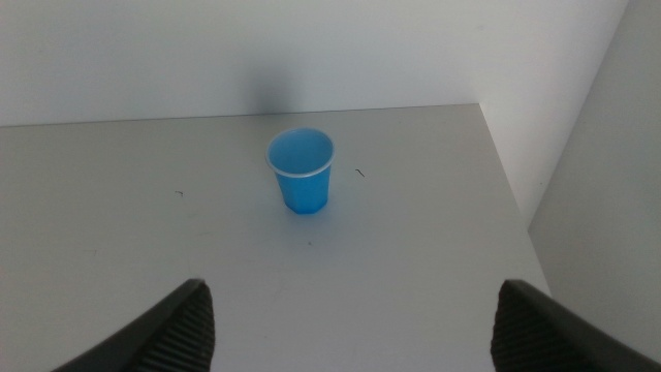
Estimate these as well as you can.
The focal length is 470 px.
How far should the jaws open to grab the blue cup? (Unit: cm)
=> 5.4
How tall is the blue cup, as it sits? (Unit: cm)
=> 7.6
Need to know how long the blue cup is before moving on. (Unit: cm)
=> 9.1
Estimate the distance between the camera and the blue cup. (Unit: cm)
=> 50.3
